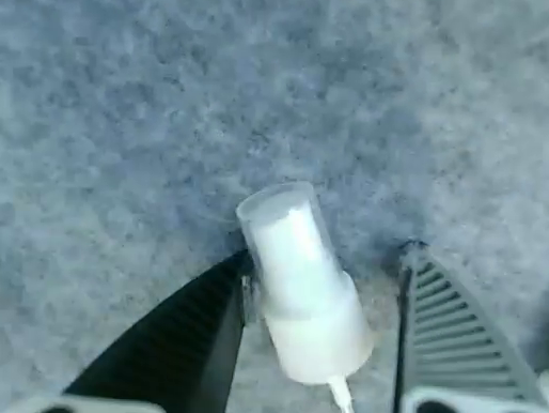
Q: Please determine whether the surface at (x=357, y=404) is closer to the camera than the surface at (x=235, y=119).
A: No
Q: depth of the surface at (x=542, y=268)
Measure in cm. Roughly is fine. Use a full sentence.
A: Along the camera's viewing axis, the surface at (x=542, y=268) is 12 cm out.
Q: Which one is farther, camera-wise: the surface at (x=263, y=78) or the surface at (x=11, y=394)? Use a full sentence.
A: Between the surface at (x=263, y=78) and the surface at (x=11, y=394), the one lying at greater depth is the surface at (x=11, y=394).
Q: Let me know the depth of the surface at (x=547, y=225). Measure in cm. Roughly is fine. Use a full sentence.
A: The depth at the surface at (x=547, y=225) is 11 cm.
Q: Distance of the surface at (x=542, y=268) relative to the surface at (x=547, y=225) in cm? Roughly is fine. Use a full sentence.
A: The surface at (x=547, y=225) and the surface at (x=542, y=268) sit about 1 cm from each other.
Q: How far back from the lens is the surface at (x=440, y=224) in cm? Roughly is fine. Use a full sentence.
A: The distance from the camera to the surface at (x=440, y=224) is 12 cm.
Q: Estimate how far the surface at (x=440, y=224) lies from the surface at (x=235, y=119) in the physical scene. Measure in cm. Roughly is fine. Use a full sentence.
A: distance from the surface at (x=235, y=119) to the surface at (x=440, y=224) is roughly 5 cm
